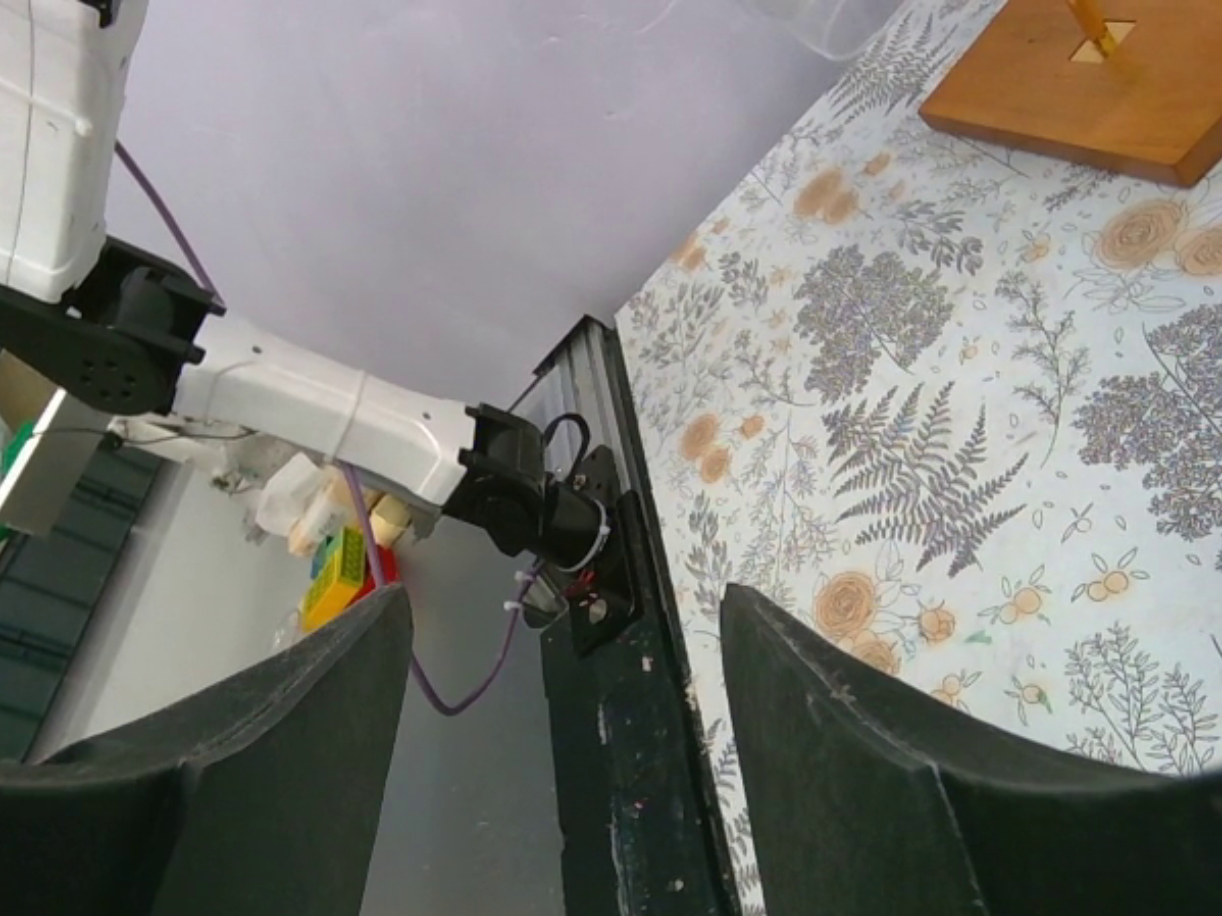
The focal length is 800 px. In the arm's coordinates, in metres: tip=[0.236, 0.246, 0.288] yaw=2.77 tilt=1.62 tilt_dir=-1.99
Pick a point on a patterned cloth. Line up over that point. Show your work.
Patterned cloth: pixel (927, 366)
Going straight down, the gripper lands at: (1161, 912)
Error right in the picture: about 0.014 m (as if seen from straight overhead; perspective puts the point's pixel left of the landing spot)
Error up in the picture: about 0.293 m
Picture right, in the arm's axes = (cos(yaw), sin(yaw)) = (cos(2.77), sin(2.77)) = (-0.932, 0.363)
Picture up, in the arm's axes = (-sin(yaw), cos(yaw)) = (-0.363, -0.932)
Move = error right * picture right + error up * picture up = 0.014 * (-0.932, 0.363) + 0.293 * (-0.363, -0.932) = (-0.119, -0.268) m
Goal = tip + move = (0.236, 0.246) + (-0.119, -0.268) = (0.117, -0.022) m
Length of the move = sqrt((-0.119)^2 + (-0.268)^2) = 0.293 m
Lined up before moving (within 0.02 m)? 0.293 >= 0.02, so no
